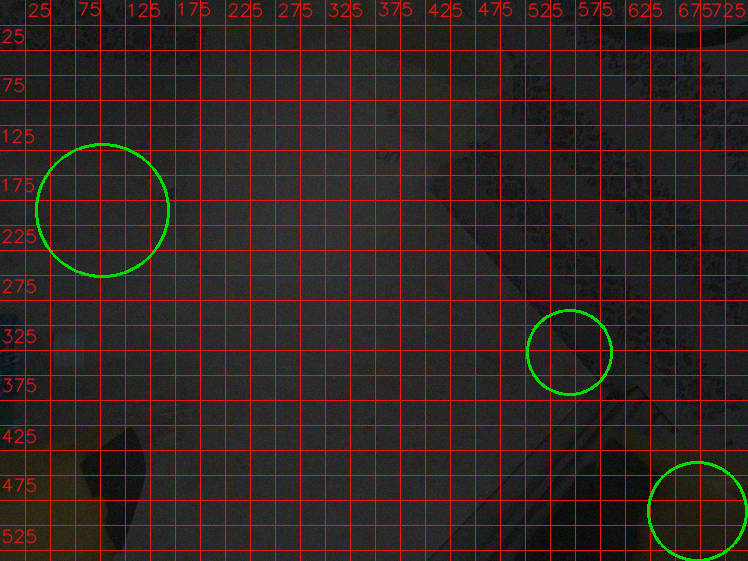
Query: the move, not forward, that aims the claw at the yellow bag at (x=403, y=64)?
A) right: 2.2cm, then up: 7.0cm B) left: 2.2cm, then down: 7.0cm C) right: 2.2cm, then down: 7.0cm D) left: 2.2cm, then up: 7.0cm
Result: A
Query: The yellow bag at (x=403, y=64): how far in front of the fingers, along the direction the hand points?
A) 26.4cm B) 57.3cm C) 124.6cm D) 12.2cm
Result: A
